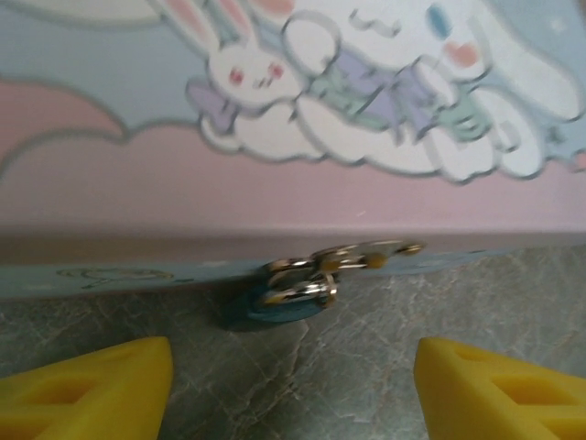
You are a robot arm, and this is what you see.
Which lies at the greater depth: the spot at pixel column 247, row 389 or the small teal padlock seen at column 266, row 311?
The spot at pixel column 247, row 389.
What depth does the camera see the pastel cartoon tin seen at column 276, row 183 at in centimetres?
About 5 centimetres.
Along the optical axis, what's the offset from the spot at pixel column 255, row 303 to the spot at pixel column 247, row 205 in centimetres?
About -4 centimetres.
